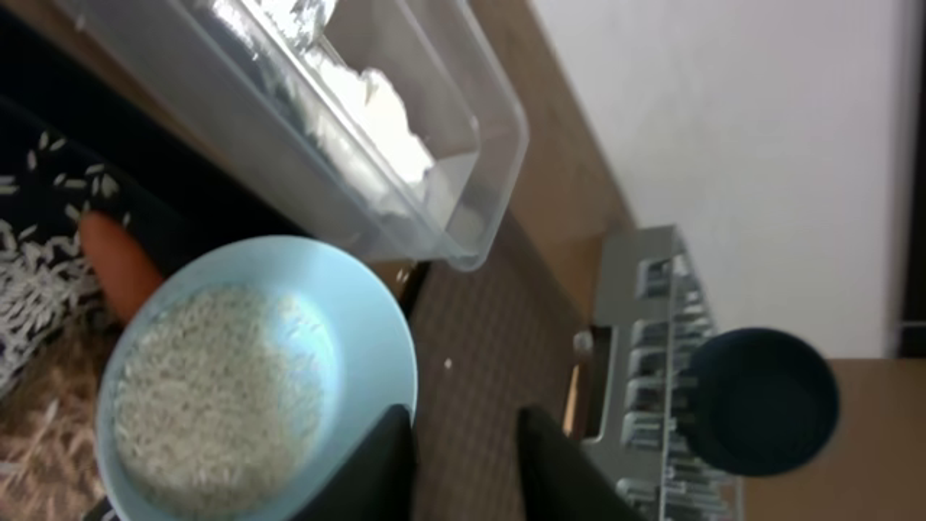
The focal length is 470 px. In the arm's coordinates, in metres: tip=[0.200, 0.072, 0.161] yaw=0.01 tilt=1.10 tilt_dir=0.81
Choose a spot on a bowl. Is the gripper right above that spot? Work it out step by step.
Bowl: pixel (291, 267)
Where the gripper would land: (169, 398)
Error right in the picture ~ 0.031 m
Error up in the picture ~ 0.053 m
Picture right, in the arm's axes = (cos(yaw), sin(yaw)) = (cos(0.01), sin(0.01)) = (1.000, 0.010)
Picture up, in the arm's axes = (-sin(yaw), cos(yaw)) = (-0.010, 1.000)
Move = error right * picture right + error up * picture up = 0.031 * (1.000, 0.010) + 0.053 * (-0.010, 1.000) = (0.030, 0.053) m
Target = tip + move = (0.200, 0.072) + (0.030, 0.053) = (0.230, 0.125) m
Length of the move = sqrt(0.030**2 + 0.053**2) = 0.061 m
Lined up (within 0.02 m)? 0.061 >= 0.02, so no
